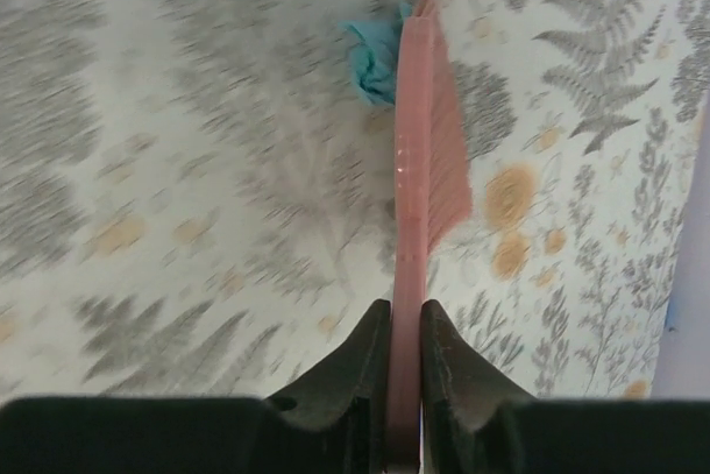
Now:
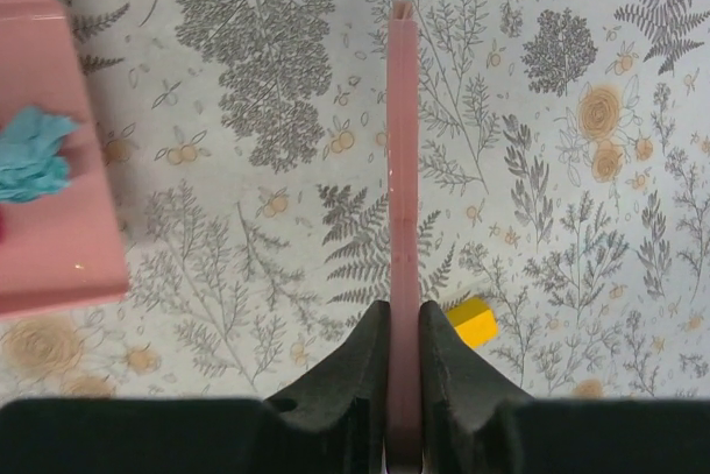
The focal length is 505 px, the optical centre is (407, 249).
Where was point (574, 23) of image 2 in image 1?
[490, 83]
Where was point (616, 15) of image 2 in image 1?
[545, 78]
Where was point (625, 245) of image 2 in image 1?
[520, 348]
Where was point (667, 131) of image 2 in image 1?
[584, 220]
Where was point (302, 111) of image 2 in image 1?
[39, 187]
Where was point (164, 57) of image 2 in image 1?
out of view
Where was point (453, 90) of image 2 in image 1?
[311, 163]
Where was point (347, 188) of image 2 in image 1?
[127, 302]
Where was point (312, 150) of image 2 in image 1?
[60, 249]
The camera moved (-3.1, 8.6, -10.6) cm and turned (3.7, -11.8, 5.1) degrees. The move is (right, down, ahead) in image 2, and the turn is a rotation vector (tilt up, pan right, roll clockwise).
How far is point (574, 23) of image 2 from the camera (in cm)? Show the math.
Match in image 1: (490, 83)
Lens distortion: small
Without the rotation = (490, 83) rotated by (-3.7, 11.8, -5.1) degrees = (585, 99)
Parallax in y = 99 - 23 = 76 px
Pixels from centre = 99 - 249 = -150 px
Depth = (focal length * move down - pixels from centre * move ahead) / parallax = (505 * 8.6 - (-150) * (-10.6)) / 76 = (4343 - 1590) / 76 = 2753 / 76 = 36.2 cm
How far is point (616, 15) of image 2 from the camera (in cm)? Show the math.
Match in image 1: (545, 78)
Lens distortion: small
Without the rotation = (545, 78) rotated by (-3.7, 11.8, -5.1) degrees = (645, 85)
Parallax in y = 85 - 15 = 70 px
Pixels from centre = 85 - 249 = -164 px
Depth = (focal length * move down - pixels from centre * move ahead) / parallax = (505 * 8.6 - (-164) * (-10.6)) / 70 = (4343 - 1738.4) / 70 = 2604.6 / 70 = 37.2 cm
